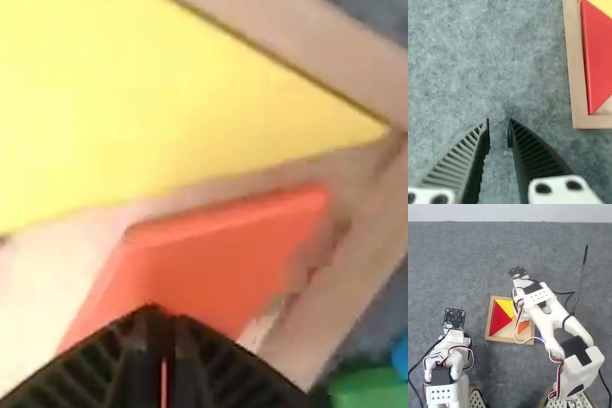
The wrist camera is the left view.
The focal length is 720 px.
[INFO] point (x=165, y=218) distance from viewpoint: 0.120 meters.
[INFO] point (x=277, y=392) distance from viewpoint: 0.102 meters.
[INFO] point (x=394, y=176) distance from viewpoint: 0.113 meters.
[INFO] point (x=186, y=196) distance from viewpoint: 0.120 meters.
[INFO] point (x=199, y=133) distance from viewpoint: 0.108 meters.
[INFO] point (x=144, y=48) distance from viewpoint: 0.104 meters.
